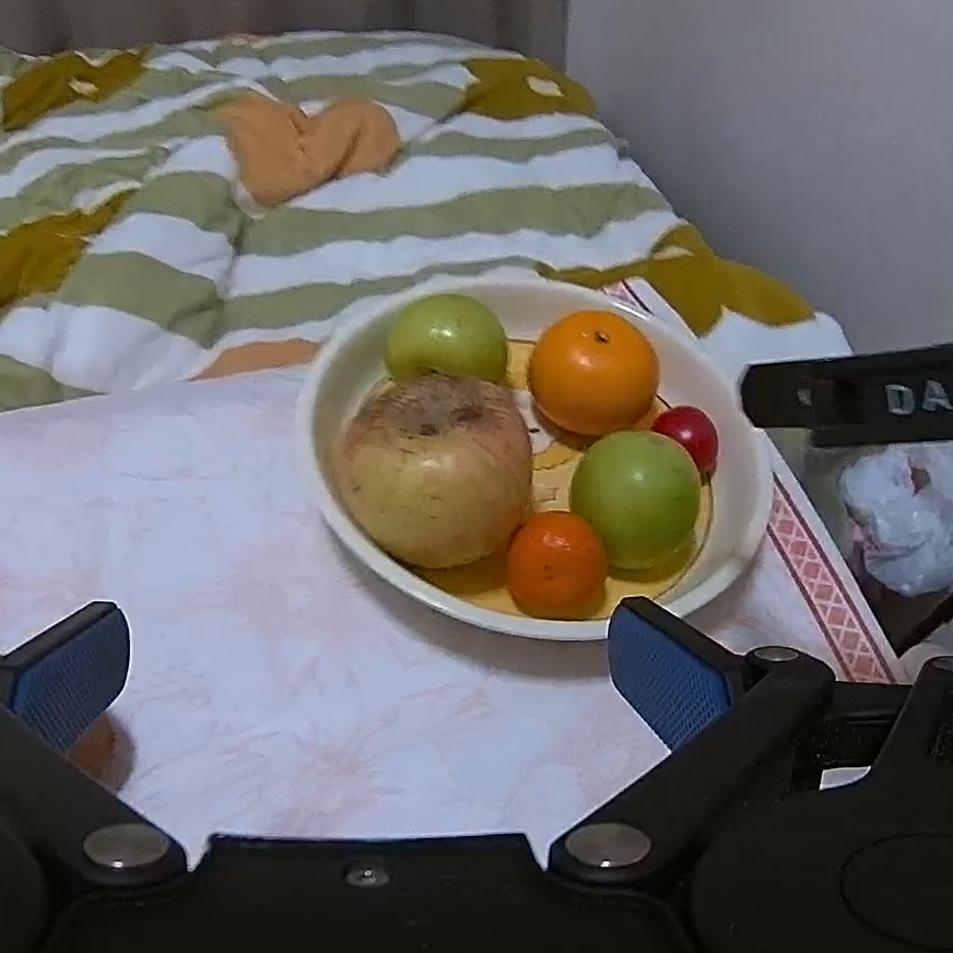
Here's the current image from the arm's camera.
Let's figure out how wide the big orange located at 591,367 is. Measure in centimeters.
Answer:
5.7 cm
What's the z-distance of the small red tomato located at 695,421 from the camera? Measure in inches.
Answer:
13.2 in
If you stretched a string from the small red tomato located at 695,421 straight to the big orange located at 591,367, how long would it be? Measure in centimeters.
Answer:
5.2 cm
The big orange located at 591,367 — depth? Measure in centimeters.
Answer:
33.7 cm
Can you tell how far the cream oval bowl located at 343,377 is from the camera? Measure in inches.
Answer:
14.0 in
